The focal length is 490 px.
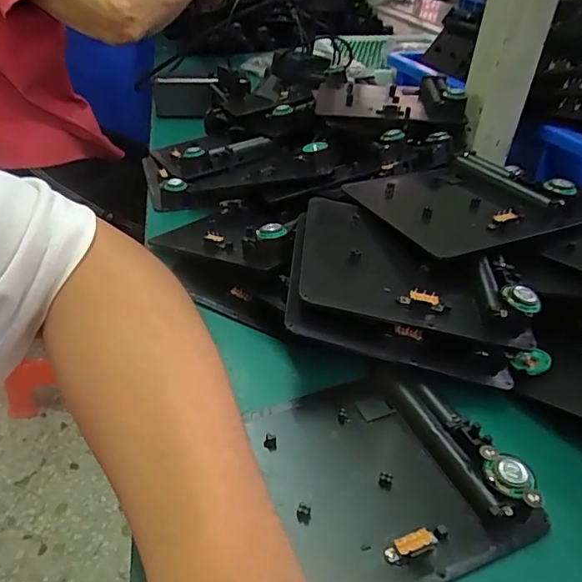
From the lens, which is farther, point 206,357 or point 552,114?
point 552,114

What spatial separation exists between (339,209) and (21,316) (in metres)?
0.205

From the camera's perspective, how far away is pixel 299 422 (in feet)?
0.858

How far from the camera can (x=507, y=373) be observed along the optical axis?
0.280 m

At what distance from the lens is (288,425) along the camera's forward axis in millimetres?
259

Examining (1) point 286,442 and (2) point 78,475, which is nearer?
(1) point 286,442

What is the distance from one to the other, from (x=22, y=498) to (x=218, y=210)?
0.896m

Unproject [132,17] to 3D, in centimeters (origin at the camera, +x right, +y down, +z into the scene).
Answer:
(-21.5, -37.1, 67.4)

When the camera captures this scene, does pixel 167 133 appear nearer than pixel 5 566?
Yes

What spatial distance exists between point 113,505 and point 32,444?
27.1 cm

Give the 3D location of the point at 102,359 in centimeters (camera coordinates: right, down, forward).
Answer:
(-8.4, 3.1, 21.5)

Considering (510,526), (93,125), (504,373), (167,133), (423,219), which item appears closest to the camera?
(510,526)

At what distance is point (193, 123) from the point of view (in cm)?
68.6

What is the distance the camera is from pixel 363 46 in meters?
1.109

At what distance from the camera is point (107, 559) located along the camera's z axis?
2.975ft

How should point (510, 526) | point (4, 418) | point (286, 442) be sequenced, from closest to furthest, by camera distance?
point (510, 526) < point (286, 442) < point (4, 418)

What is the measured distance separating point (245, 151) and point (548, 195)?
11.03 inches

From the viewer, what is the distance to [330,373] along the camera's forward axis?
29.3cm

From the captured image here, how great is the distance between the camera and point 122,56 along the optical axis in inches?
41.48

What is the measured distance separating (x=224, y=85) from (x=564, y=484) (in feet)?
1.947

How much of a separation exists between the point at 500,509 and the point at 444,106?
34.8 cm

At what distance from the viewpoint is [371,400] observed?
0.897 feet

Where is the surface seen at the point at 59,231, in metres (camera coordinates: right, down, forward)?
(-0.121, -0.031, 0.254)
